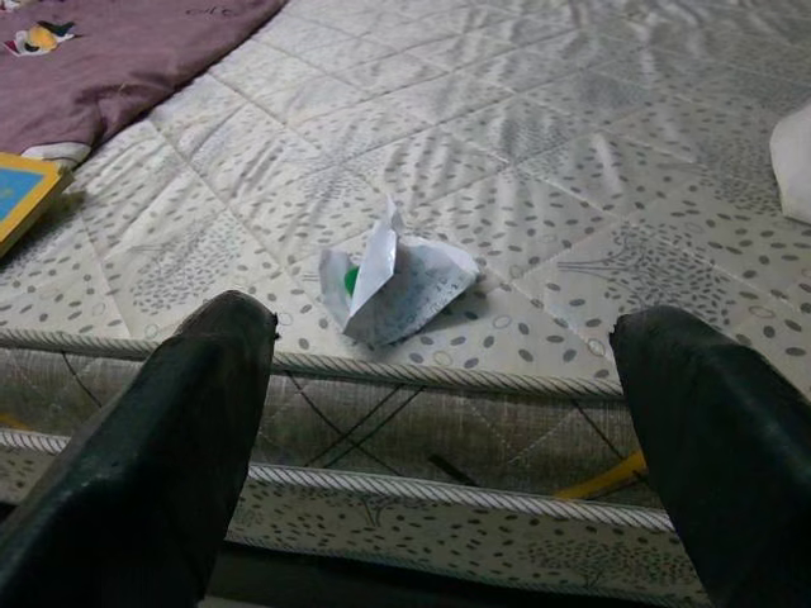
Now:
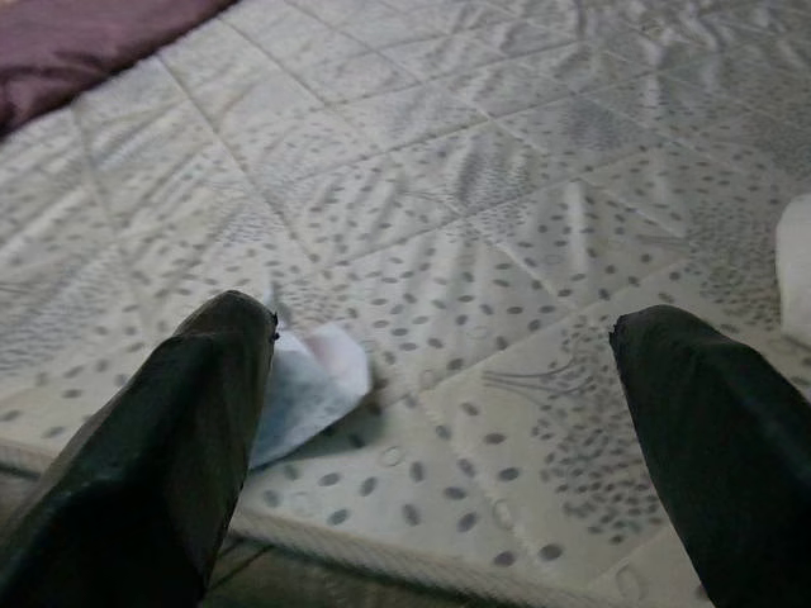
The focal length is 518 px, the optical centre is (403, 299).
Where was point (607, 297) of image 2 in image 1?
[642, 207]
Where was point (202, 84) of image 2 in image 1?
[257, 90]
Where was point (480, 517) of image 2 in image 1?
[578, 351]
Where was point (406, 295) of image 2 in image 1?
[482, 220]
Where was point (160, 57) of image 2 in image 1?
[212, 74]
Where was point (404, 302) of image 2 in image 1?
[482, 225]
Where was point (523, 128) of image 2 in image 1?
[546, 98]
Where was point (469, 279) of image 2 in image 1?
[530, 205]
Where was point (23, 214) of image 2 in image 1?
[141, 198]
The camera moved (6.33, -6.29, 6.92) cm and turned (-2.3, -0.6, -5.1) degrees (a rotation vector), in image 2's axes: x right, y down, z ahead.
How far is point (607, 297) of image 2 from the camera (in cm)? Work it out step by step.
Match in image 1: (642, 207)
Lens distortion: small
Corrected for the turn = (642, 207) rotated by (2.3, 0.6, 5.1) degrees = (659, 207)
Parallax in y = 207 - 297 = -90 px
Pixels from centre = 207 - 299 = -92 px
Depth = (focal length × move down - pixels from centre × move ahead) / parallax = (518 × (-6.29) - (-92) × 6.92) / (-90) = (-3258.22 - (-636.64)) / (-90) = -2621.58 / (-90) = 29.1 cm
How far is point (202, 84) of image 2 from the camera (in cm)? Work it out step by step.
Match in image 1: (257, 90)
Lens distortion: small
Corrected for the turn = (257, 90) rotated by (2.3, 0.6, 5.1) degrees = (281, 54)
Parallax in x = 281 - 202 = 79 px
Pixels from centre = 281 - 403 = -122 px
Depth = (focal length × move right - pixels from centre × move ahead) / parallax = (518 × 6.33 - (-122) × 6.92) / 79 = (3278.94 - (-844.24)) / 79 = 4123.18 / 79 = 52.2 cm
